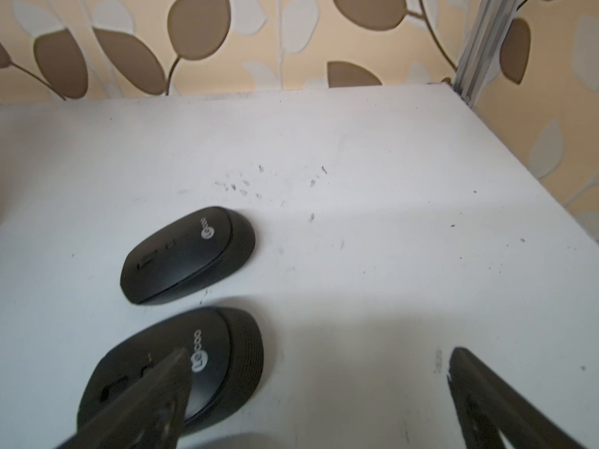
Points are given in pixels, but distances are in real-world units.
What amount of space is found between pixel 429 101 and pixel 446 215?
0.242m

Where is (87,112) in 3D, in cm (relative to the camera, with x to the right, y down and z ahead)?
(-31.7, -15.7, 40.8)

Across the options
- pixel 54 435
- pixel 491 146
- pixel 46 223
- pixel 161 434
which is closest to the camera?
pixel 161 434

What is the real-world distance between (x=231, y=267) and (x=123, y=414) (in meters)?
0.129

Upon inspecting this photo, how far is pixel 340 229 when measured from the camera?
232 mm

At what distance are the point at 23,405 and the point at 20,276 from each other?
10.2 centimetres

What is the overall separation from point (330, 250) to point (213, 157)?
0.187 metres

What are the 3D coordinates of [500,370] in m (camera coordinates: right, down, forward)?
(0.125, 0.085, 0.156)

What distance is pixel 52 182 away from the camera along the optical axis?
0.297 meters

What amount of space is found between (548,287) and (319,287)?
0.176m

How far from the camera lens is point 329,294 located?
0.193 meters

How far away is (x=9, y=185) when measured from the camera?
0.296 meters

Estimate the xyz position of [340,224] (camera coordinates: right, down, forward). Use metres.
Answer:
(0.039, 0.000, 0.236)

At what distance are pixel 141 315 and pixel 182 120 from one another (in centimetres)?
27.7

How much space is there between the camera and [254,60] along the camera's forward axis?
0.427m

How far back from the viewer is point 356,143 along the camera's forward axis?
0.326 meters

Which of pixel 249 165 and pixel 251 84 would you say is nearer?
pixel 249 165

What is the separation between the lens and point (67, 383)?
0.169 m

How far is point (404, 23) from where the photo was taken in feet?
1.268

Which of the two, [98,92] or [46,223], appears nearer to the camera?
[46,223]

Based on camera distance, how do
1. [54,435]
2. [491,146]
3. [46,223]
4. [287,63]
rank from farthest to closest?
1. [287,63]
2. [491,146]
3. [46,223]
4. [54,435]

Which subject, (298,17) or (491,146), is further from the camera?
(298,17)

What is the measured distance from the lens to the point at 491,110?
0.343 meters
